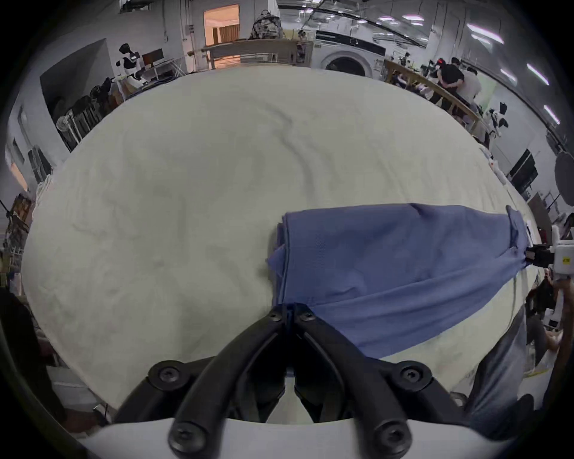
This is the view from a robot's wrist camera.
**Tell me how far into the scene the spot at (329, 85) sits, measured from the camera.**
369 millimeters

**Guess how far the spot at (401, 99) is from the lens.**
439 millimeters

**From where this photo was taken, how far away is the spot at (377, 94)?**
397 millimeters

**dist the spot at (377, 94) to the spot at (336, 94)?**
223 millimeters

**Quick one: depth of the spot at (277, 82)?**
348 millimeters

